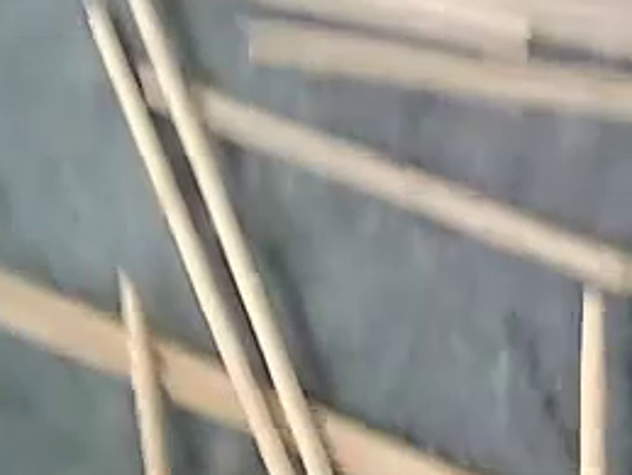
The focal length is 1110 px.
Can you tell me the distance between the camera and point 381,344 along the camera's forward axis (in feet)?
0.890

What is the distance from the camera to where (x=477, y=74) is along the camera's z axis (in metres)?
0.266

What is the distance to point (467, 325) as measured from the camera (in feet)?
0.859

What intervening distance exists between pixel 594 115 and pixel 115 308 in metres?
0.137

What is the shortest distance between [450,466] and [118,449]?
9.5 centimetres

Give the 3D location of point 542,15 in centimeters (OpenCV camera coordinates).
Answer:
(5.3, -5.1, 26.0)

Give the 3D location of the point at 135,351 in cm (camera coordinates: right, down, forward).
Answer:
(-4.8, 3.1, 30.0)

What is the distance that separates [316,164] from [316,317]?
3.9 cm

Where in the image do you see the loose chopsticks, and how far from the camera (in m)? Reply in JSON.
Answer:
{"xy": [503, 230], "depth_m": 0.260}

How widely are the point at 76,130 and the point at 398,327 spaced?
0.109m

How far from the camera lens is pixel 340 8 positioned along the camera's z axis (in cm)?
28.3

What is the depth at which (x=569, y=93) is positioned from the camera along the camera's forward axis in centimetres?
25.6

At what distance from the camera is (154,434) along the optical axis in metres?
0.296

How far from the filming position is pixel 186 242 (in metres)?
0.296

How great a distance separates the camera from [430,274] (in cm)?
26.7
